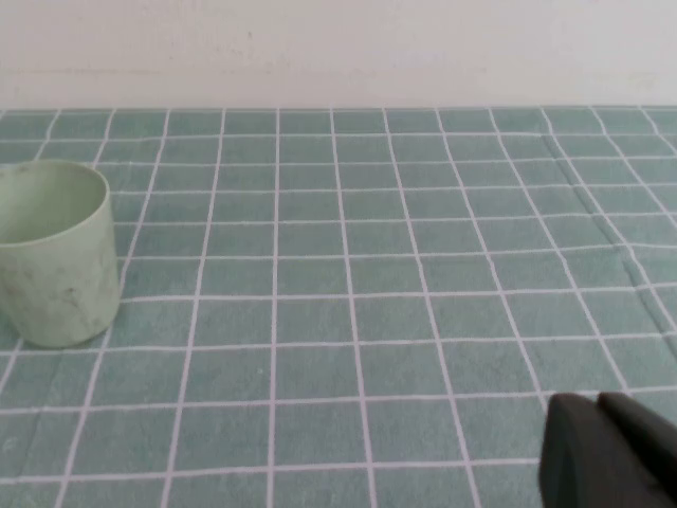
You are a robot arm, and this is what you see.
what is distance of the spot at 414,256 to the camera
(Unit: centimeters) Roughly 44.4 centimeters.
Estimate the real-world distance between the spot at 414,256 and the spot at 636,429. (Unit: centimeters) Roughly 34.9 centimeters.
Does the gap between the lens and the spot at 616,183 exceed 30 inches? No.
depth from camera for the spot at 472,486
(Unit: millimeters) Roughly 311 millimeters.
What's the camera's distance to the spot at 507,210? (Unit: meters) Roughly 0.490 meters.
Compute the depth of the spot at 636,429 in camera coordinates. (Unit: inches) Roughly 3.8 inches.
